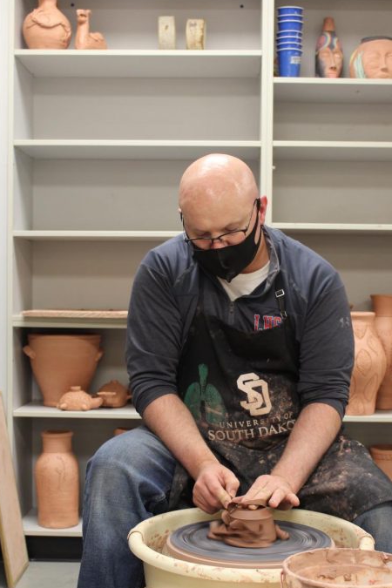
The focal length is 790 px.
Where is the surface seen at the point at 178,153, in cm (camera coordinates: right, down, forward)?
(-8, -65, 374)

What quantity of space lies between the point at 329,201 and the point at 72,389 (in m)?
1.54

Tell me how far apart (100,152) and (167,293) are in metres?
1.72

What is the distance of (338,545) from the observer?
5.64 feet

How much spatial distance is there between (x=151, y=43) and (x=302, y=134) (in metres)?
0.86

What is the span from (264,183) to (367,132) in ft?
2.48

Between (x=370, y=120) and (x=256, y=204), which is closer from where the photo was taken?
(x=256, y=204)

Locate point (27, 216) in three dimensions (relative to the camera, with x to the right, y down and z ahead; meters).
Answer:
(-0.81, -0.37, 3.85)

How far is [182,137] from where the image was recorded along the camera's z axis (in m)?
3.91

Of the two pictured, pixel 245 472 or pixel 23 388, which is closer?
pixel 245 472

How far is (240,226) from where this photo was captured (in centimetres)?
200

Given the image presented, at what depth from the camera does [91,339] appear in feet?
12.0

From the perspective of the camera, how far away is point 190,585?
4.64 feet

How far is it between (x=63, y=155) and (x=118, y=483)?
235 centimetres

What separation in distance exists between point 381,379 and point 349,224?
705mm

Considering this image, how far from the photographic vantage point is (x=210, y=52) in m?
3.47

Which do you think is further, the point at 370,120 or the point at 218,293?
the point at 370,120

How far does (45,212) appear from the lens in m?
3.94

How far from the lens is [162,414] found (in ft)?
6.81

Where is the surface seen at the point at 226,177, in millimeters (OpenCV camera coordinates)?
(76, -287, 1959)

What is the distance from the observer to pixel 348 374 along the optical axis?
7.08 ft
